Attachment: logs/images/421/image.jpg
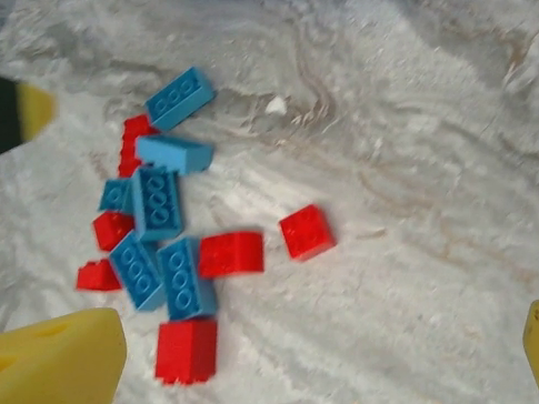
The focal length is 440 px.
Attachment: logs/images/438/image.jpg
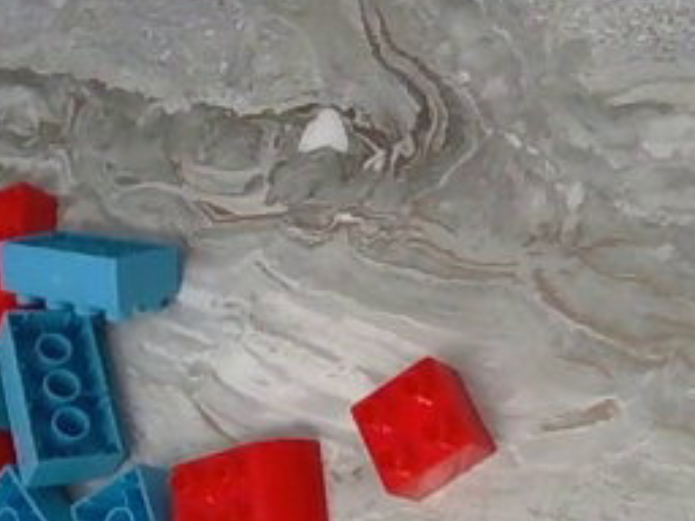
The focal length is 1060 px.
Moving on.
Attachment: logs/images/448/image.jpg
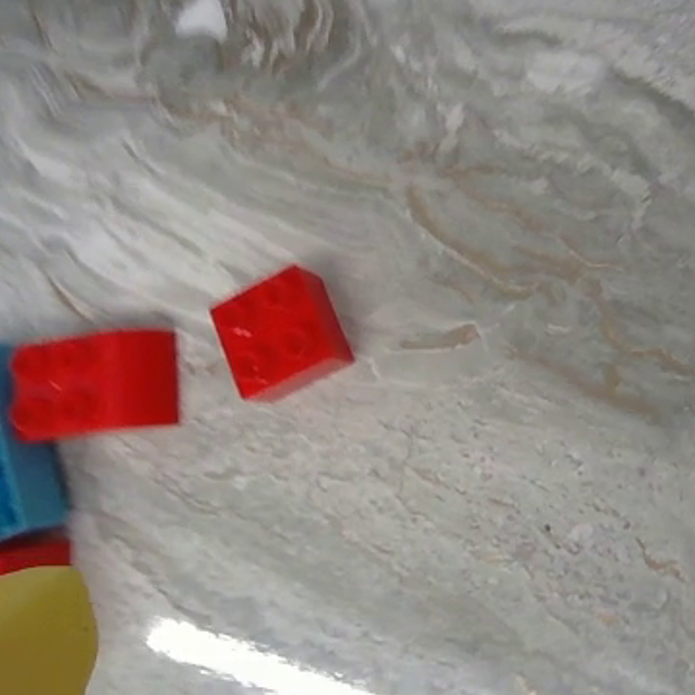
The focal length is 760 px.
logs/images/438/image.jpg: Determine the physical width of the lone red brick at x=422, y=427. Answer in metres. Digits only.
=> 0.035
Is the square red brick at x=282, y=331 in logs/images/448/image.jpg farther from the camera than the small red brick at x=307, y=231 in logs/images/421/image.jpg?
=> no
